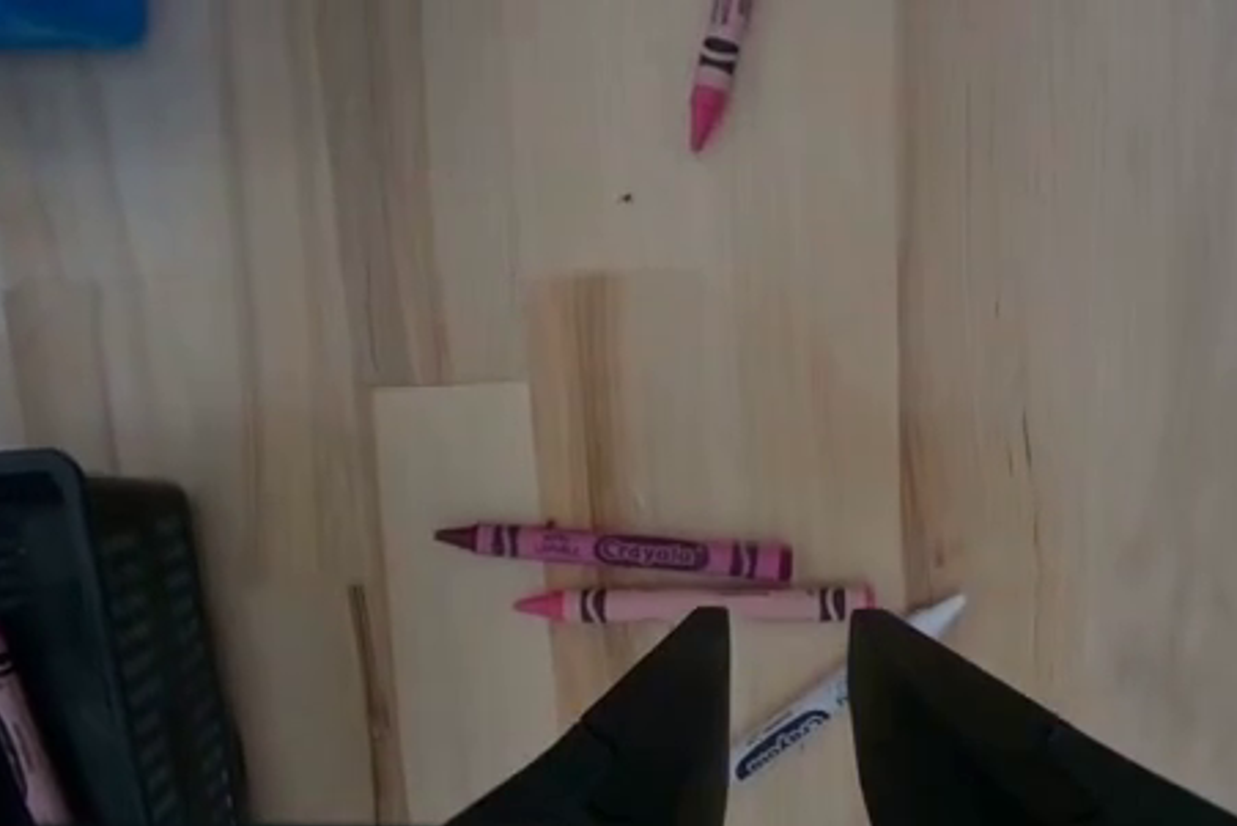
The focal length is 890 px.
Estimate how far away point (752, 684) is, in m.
0.234
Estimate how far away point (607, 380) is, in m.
0.224
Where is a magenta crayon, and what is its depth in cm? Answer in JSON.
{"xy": [722, 558], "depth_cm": 22.4}
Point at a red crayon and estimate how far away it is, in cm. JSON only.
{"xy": [728, 50], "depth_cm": 20.5}
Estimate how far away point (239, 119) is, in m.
0.218
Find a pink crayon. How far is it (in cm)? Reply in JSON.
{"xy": [588, 602], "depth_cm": 22.8}
